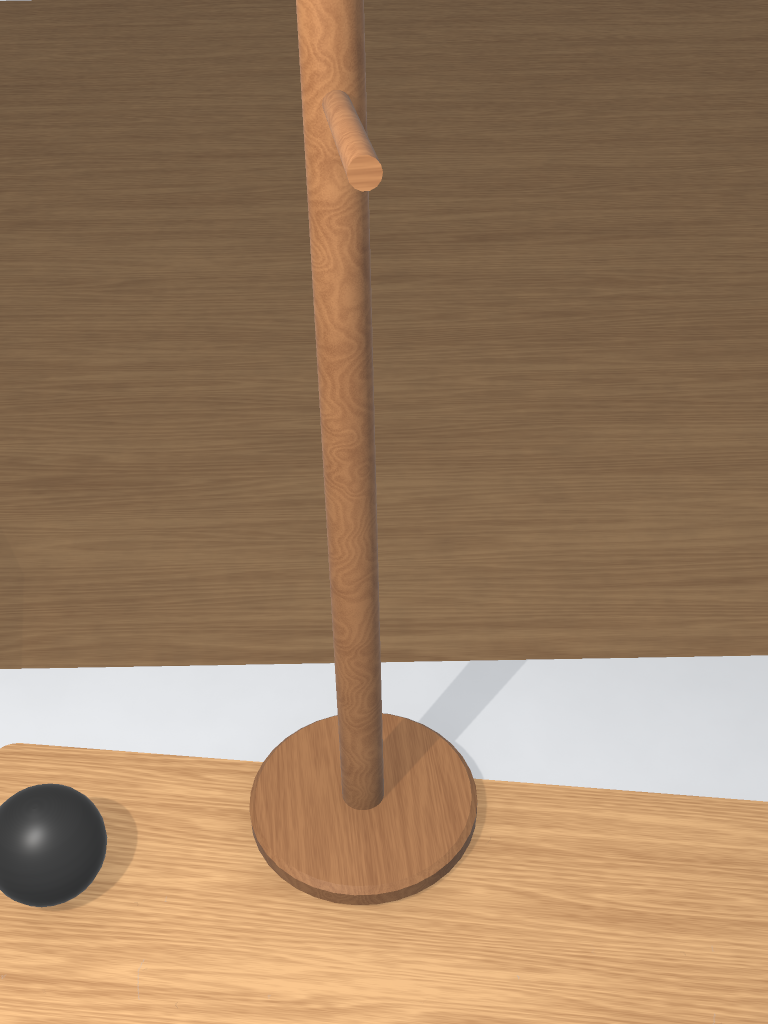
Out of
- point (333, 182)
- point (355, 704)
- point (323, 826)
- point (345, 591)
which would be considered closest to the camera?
point (333, 182)

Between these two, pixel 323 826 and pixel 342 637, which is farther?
pixel 323 826

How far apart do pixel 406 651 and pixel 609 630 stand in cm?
31.5

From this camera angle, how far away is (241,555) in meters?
2.04

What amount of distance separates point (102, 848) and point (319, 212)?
32.7 cm

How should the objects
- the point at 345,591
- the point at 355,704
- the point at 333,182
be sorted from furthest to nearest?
the point at 355,704
the point at 345,591
the point at 333,182

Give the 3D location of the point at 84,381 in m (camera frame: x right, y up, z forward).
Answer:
(-0.602, 0.262, 2.476)

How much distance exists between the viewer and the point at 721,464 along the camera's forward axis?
2221 millimetres

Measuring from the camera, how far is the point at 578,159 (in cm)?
331.4

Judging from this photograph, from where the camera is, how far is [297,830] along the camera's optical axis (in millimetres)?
609

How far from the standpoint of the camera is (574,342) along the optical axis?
2564mm

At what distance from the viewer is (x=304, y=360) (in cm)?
252.6

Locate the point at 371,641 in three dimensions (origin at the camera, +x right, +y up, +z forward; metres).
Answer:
(-0.006, -0.058, 0.548)

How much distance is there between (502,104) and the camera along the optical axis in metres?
3.64

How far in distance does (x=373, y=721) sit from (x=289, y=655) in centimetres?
129.1

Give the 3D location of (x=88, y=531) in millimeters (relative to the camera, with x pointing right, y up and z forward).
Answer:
(-504, -33, 2100)

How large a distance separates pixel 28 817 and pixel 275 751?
13.5 cm

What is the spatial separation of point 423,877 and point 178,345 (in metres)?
2.11

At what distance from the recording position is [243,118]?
3.59m

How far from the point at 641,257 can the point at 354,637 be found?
8.141 ft

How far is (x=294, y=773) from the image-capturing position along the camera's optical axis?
637 millimetres

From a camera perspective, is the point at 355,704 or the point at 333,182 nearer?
the point at 333,182

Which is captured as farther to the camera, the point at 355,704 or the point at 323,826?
the point at 323,826
